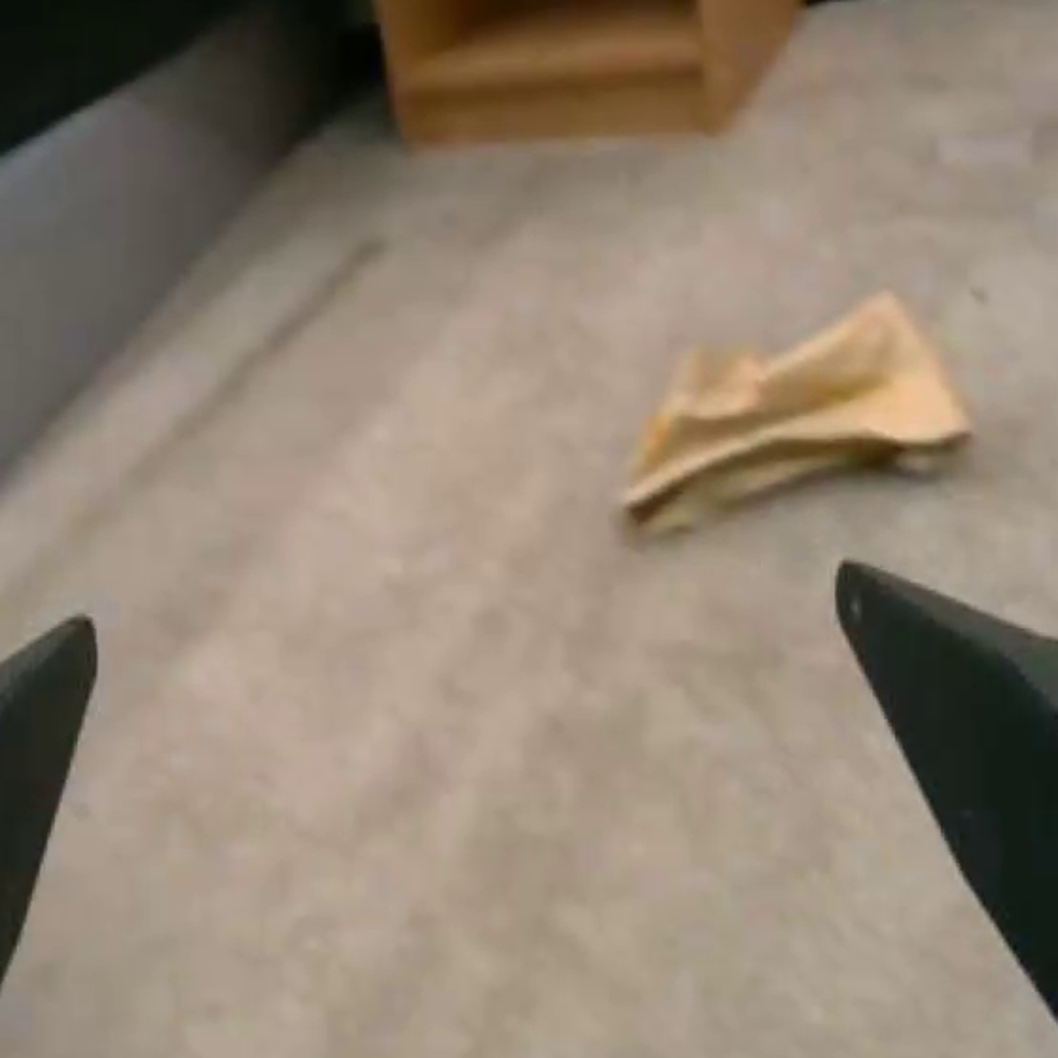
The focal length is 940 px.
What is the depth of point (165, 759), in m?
0.52
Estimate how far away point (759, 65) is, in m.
0.98
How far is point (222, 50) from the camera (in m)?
1.09
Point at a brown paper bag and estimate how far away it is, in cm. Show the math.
Position in the image: (746, 424)
Edges: (634, 464), (942, 370)
Size in pixels = sqrt((942 - 634)^2 + (464 - 370)^2) = 322 px
True size ≈ 16.8 cm
Depth = focal length * true size / size in pixels = 940 * 16.8 / 322 = 49.0 cm
